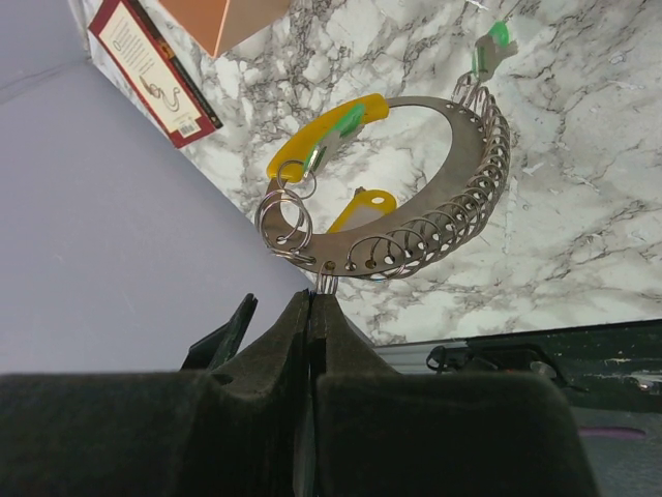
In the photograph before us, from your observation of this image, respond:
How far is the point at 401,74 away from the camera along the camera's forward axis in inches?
13.24

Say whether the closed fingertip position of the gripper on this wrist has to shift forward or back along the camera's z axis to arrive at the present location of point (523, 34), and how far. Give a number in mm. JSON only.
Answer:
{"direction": "forward", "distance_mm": 112}

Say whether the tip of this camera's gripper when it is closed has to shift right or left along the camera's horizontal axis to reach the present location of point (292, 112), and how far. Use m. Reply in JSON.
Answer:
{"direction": "left", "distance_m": 0.039}

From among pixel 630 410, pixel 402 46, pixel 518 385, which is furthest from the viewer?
pixel 630 410

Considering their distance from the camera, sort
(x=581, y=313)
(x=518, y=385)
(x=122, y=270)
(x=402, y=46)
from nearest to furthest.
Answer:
(x=518, y=385), (x=402, y=46), (x=581, y=313), (x=122, y=270)

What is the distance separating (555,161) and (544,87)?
0.193 ft

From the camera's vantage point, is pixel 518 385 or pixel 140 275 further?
pixel 140 275

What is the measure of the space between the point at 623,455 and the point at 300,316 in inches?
23.81

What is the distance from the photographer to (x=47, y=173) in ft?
2.150

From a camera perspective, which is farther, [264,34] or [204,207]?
[204,207]

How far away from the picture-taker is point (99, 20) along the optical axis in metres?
0.537

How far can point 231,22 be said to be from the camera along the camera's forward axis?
0.301 metres

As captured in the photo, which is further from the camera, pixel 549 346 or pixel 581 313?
pixel 549 346

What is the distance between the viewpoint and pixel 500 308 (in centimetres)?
47.0

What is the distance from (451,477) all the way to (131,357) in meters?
0.715

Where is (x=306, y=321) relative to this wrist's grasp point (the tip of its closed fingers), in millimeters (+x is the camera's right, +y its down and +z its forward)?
(0, 1, -36)

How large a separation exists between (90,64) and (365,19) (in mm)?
627

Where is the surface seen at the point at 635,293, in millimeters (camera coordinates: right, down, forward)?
(259, 37, 344)

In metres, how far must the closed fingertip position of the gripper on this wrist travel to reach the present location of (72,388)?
0.117

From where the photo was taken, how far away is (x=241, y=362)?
0.275 feet

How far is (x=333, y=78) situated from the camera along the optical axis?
0.384 meters

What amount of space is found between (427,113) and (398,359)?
1.712 ft

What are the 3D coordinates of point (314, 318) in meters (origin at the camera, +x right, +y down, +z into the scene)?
(-0.005, 0.019, 0.115)

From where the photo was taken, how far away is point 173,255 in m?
0.705

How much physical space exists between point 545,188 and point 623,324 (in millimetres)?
164

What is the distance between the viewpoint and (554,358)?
0.469 metres

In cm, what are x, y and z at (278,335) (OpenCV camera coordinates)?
(-1.3, 2.1, 10.0)
